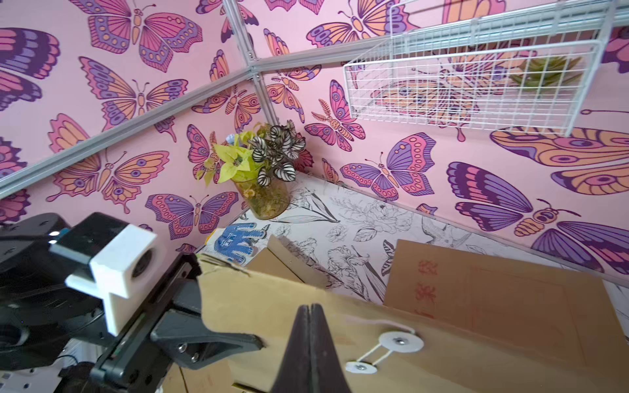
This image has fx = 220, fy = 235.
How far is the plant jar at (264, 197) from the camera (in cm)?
73.5
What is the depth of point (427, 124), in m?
0.491
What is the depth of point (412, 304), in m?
0.445
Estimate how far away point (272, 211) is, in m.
0.752
